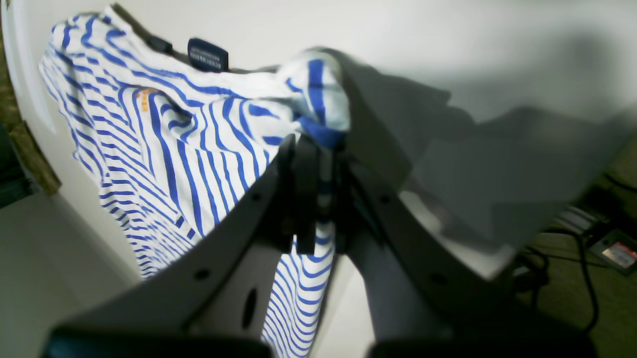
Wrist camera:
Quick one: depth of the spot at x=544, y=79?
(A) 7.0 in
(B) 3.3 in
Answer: B
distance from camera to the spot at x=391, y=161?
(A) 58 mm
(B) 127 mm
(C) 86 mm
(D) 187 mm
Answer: B
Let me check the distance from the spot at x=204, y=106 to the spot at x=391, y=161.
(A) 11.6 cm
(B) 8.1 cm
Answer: A
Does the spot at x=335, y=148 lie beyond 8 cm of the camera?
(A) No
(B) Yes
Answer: B
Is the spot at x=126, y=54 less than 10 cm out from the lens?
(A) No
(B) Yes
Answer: A
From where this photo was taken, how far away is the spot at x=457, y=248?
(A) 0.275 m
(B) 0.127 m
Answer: B
